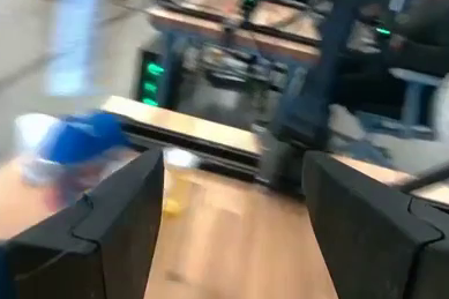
Projected onto the approach axis, the distance from the fingertips to the blurred blue bottle near (72,140) comes to 17.0 cm.
Lining my fingers up with the blurred blue bottle near (72,140) takes a sideways move of 11.7 cm to the left.
